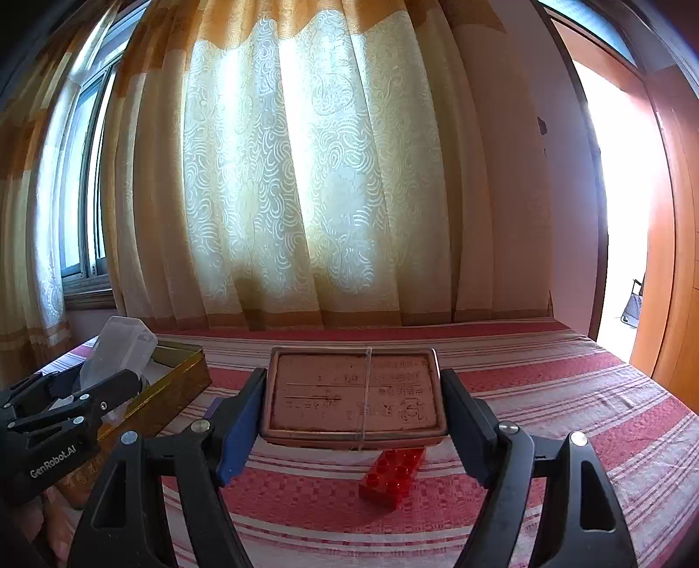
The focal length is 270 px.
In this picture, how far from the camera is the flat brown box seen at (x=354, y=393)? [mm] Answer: 101
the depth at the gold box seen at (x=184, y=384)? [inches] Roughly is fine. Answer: 11
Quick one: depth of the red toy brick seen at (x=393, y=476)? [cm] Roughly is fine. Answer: 16
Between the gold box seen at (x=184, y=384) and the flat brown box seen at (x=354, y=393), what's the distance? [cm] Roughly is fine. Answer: 27
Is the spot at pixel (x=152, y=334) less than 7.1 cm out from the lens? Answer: no
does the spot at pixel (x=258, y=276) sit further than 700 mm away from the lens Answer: no
